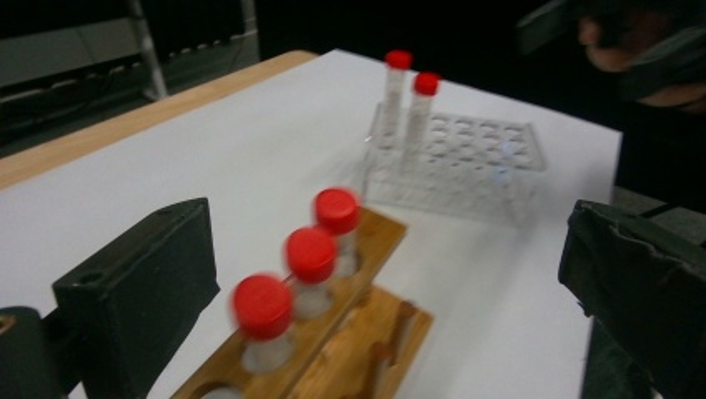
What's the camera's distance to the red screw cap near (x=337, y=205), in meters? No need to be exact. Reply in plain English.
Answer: The distance between the lens and the red screw cap near (x=337, y=205) is 0.16 meters.
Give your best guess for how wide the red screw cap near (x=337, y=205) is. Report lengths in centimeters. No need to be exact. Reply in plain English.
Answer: Measured across, the red screw cap near (x=337, y=205) comes to 2 centimeters.
